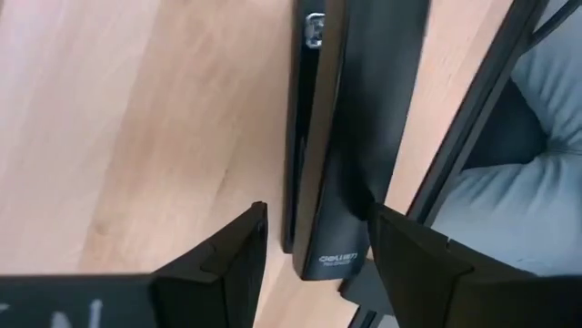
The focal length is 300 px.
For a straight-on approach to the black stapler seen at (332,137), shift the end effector 0.2 centimetres right and 3.2 centimetres up.
